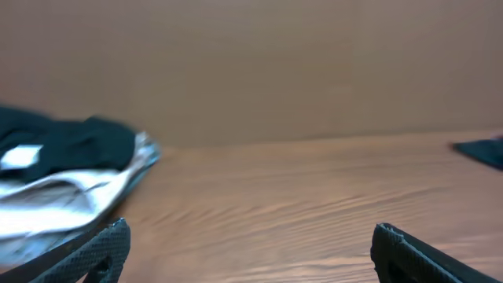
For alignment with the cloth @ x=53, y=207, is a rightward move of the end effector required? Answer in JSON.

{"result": false}

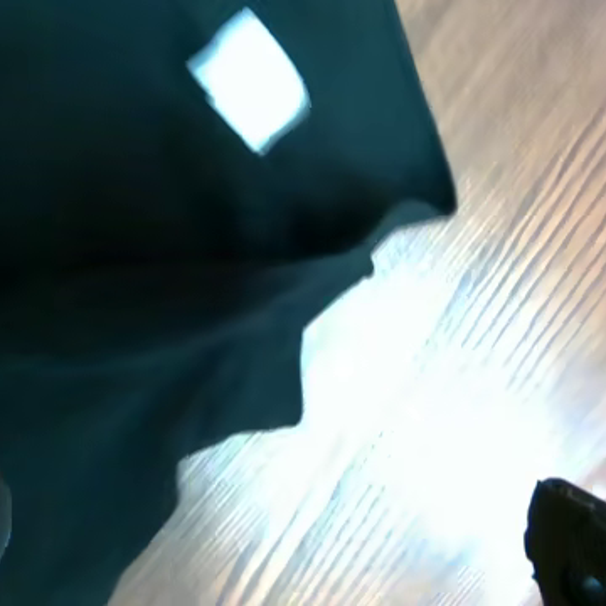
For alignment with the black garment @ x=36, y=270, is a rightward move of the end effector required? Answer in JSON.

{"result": false}

